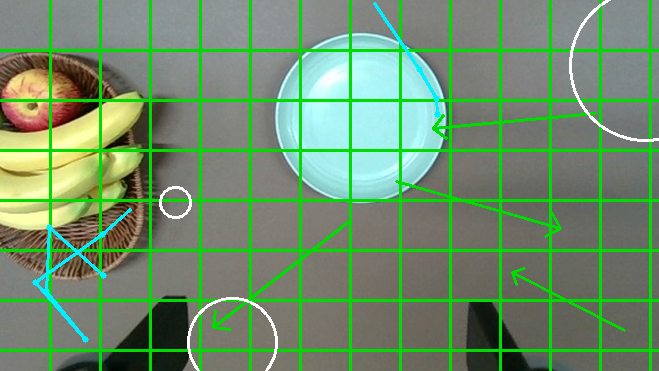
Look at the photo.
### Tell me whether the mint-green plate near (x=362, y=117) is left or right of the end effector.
right

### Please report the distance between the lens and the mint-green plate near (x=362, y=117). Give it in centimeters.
57

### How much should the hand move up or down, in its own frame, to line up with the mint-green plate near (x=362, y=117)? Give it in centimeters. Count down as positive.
-6

